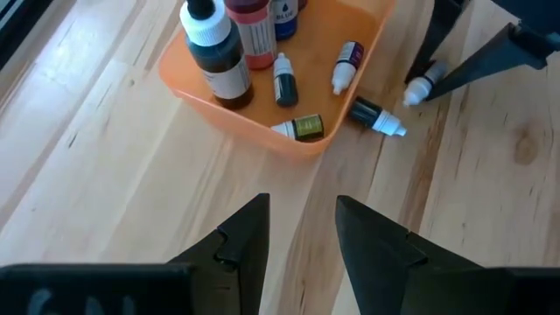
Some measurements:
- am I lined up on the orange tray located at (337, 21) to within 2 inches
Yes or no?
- no
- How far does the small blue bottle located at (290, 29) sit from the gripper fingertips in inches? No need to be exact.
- 8 inches
